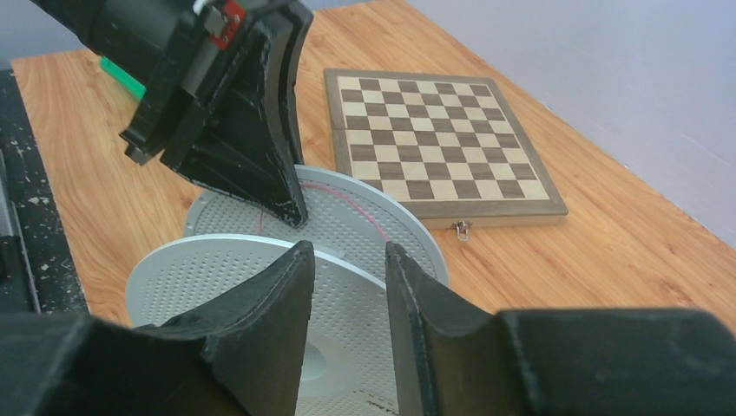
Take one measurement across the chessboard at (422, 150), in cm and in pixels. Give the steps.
True size ≈ 28.7 cm
Edge pixels: (333, 145), (539, 157)
Size in the image = sqrt((539 - 333)^2 + (157 - 145)^2) = 206 px
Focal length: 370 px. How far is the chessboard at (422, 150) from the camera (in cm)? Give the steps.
Depth = focal length * true size / size in the image = 370 * 28.7 / 206 = 51.5 cm
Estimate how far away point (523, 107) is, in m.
0.637
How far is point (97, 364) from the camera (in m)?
0.036
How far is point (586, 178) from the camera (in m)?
0.547
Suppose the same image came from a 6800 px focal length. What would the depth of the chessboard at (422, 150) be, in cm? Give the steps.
Depth = focal length * true size / size in the image = 6800 * 28.7 / 206 = 947.4 cm
